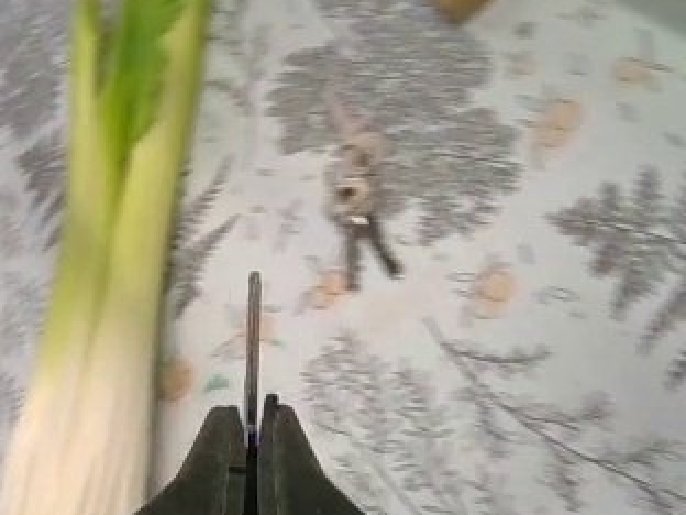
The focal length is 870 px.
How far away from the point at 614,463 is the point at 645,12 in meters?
0.142

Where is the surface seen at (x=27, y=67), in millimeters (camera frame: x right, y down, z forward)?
(-170, -103, 459)

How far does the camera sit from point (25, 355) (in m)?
0.392

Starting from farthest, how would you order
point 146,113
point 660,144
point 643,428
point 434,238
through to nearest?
point 146,113, point 434,238, point 660,144, point 643,428

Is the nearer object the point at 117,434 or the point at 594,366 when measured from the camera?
the point at 594,366

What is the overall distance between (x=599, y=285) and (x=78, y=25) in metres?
0.268

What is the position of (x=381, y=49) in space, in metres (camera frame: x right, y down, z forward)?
(0.014, -0.079, 0.337)

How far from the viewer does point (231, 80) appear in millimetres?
374

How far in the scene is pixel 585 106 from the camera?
28.8 centimetres

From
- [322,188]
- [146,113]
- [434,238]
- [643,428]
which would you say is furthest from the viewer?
[146,113]

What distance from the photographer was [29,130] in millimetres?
441

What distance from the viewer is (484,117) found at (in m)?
0.306

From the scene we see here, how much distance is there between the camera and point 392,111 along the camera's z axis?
1.070 feet

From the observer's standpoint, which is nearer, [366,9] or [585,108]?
[585,108]

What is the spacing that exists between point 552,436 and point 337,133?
141mm

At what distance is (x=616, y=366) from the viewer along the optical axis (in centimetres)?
25.8

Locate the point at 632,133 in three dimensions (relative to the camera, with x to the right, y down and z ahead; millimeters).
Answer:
(88, -38, 277)

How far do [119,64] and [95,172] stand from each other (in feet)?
0.176

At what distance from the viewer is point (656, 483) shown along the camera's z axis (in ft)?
0.798

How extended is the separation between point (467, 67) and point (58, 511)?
21.5cm

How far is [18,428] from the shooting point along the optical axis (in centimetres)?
32.3

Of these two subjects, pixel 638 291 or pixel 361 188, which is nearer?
pixel 638 291

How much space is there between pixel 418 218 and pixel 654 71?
3.41 inches
